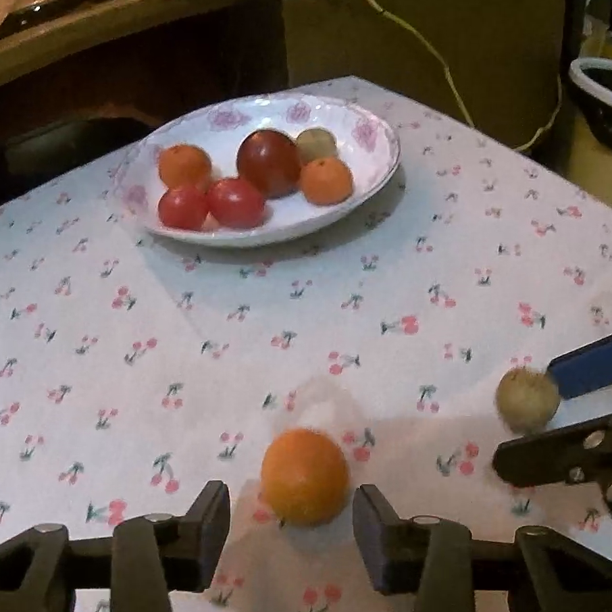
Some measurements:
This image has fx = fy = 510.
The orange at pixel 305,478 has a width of 3.0 centimeters.
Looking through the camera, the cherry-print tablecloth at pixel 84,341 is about 25.3 centimeters away.
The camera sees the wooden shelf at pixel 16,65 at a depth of 28.0 centimeters.
